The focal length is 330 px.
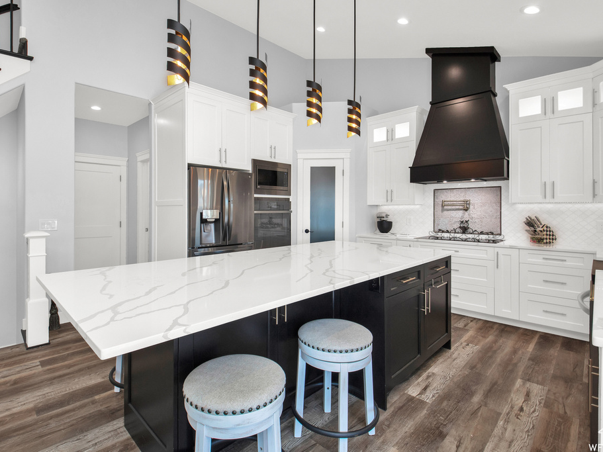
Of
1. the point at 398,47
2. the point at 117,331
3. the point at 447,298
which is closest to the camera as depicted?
the point at 117,331

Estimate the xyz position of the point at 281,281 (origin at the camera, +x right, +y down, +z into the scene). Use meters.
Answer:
(-0.10, 0.27, 1.56)

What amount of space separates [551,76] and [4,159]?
5.62 m

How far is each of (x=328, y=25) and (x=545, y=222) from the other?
3.51m

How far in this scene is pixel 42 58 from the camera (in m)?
2.93

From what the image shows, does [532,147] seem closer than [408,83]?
Yes

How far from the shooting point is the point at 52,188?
3037 mm

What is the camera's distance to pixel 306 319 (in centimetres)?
202

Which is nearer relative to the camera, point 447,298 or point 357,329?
point 357,329

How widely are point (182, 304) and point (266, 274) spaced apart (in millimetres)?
590

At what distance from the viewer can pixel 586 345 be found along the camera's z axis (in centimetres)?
322

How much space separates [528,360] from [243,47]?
489 centimetres

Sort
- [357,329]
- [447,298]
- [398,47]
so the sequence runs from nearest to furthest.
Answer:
[357,329], [447,298], [398,47]

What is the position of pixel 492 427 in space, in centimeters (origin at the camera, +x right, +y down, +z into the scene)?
(110, 116, 193)

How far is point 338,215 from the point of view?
15.6 ft

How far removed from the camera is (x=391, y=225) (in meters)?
4.92

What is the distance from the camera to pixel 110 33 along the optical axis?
132 inches

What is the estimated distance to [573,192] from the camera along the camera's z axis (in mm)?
3396

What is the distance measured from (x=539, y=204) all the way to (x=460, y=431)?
3.03 m

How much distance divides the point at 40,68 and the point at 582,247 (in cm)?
572

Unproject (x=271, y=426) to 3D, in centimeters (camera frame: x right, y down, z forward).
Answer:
(-11, 74, 120)

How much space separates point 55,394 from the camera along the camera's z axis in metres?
2.13

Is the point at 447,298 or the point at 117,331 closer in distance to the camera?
the point at 117,331
